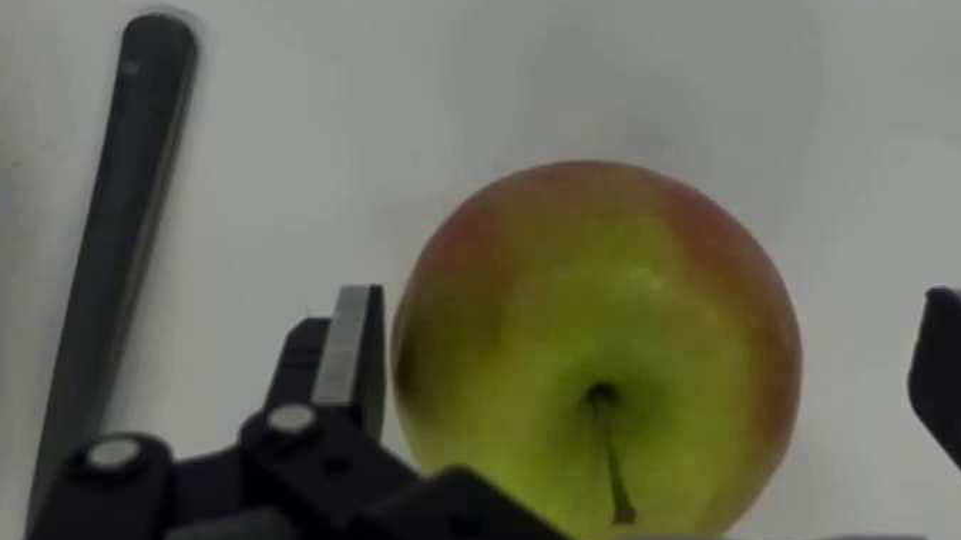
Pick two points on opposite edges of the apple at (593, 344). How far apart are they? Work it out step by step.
Actual size ≈ 6.4 cm
Edges: (417, 259), (788, 440)
Size in the image = √((788 - 417)² + (440 - 259)²) = 413 px
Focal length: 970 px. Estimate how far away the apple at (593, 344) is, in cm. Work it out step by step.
Distance = focal length × actual size / size in the image = 970 × 6.4 / 413 = 15.0 cm
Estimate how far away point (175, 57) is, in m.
0.197
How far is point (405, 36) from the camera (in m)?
0.196
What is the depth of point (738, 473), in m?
0.145
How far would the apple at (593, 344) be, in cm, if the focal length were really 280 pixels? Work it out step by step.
Distance = focal length × actual size / size in the image = 280 × 6.4 / 413 = 4.3 cm
